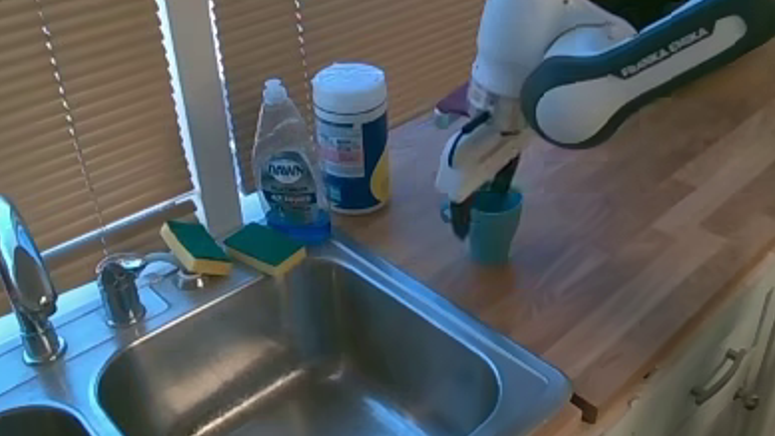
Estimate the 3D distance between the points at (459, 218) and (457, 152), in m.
0.135
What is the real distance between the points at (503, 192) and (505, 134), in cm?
15.0
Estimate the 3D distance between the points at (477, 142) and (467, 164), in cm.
2.7
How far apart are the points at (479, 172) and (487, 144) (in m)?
0.039
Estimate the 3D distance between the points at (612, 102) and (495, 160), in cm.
23.0
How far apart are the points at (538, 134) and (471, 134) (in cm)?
12.1
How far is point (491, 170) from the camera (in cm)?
96.3
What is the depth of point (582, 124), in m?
0.769
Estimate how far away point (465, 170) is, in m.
0.900
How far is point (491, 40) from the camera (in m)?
0.861
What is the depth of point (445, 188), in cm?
92.2
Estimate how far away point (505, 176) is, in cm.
105.1
